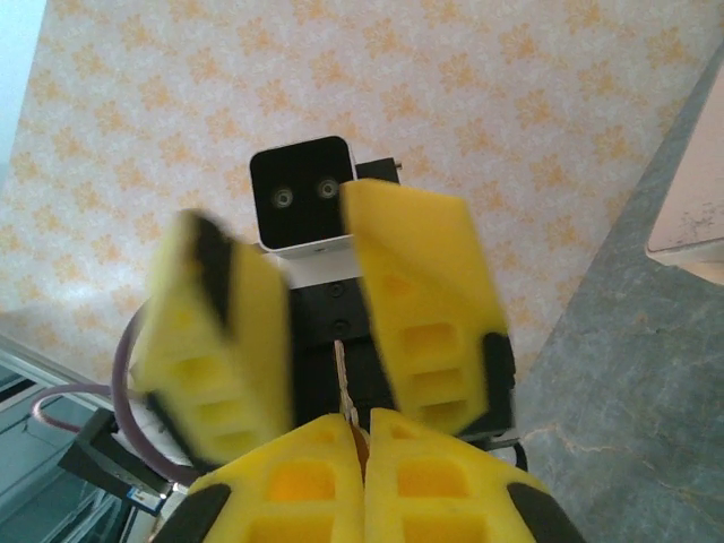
depth of the point at (528, 398) relative to the point at (602, 419), how much more Roughly 17.3 centimetres.
Distance of the point at (102, 72) from the lens? It's about 71.8 centimetres away.
Depth reading at the point at (407, 282)? I'd estimate 7.9 centimetres.
For this image, determine the depth of the point at (16, 360). It's about 82.6 centimetres away.
Distance of the point at (679, 79) from camera < 80 centimetres? yes
Let me check the distance from the point at (102, 72) to the point at (602, 419). Around 86.0 centimetres.
